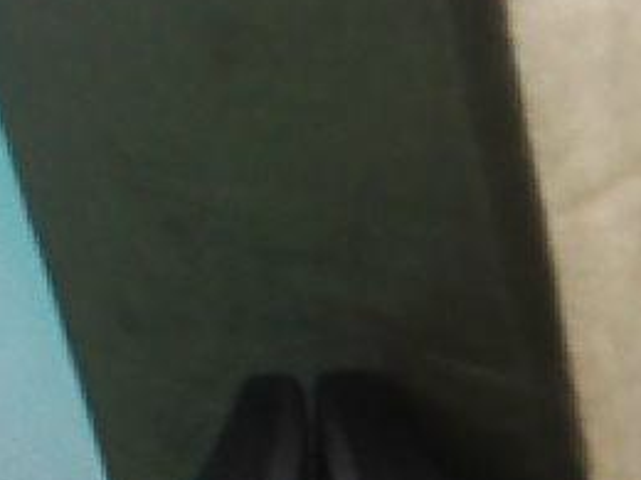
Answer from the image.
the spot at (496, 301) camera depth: 4 inches
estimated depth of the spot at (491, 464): 4 inches
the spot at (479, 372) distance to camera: 4 inches
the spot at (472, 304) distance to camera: 4 inches
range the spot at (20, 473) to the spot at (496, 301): 18 inches
